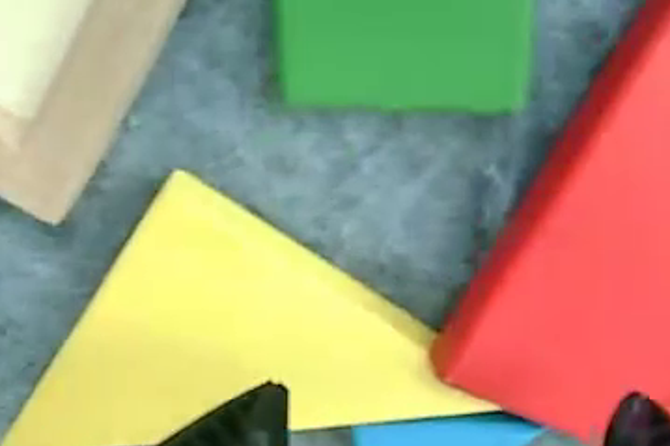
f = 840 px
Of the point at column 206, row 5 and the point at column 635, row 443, the point at column 635, row 443 is higher.
